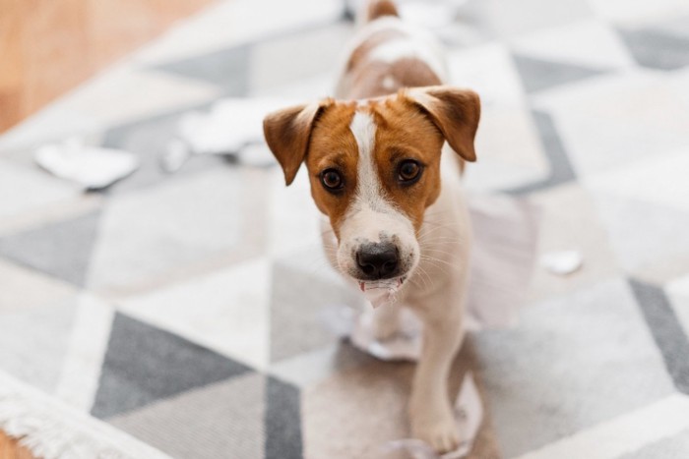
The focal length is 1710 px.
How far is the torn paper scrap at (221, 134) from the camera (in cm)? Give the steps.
Endpoints: (163, 166), (295, 102)
True size ≈ 13.3 cm
Size in pixels = √((295 - 163)² + (166 - 102)²) = 147 px
Depth = focal length · true size / size in pixels = 1710 · 13.3 / 147 = 154.7 cm
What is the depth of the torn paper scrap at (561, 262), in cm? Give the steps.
Endpoints: (540, 264), (583, 258)
True size ≈ 3.4 cm
Size in pixels = √((583 - 540)² + (264 - 258)²) = 43 px
Depth = focal length · true size / size in pixels = 1710 · 3.4 / 43 = 135.2 cm
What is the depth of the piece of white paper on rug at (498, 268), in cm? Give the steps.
Endpoints: (504, 195), (501, 326)
True size ≈ 10.2 cm
Size in pixels = √((504 - 501)² + (326 - 195)²) = 131 px
Depth = focal length · true size / size in pixels = 1710 · 10.2 / 131 = 133.1 cm
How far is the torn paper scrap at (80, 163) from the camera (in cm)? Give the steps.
Endpoints: (34, 152), (128, 176)
True size ≈ 8.5 cm
Size in pixels = √((128 - 34)² + (176 - 152)²) = 97 px
Depth = focal length · true size / size in pixels = 1710 · 8.5 / 97 = 149.8 cm
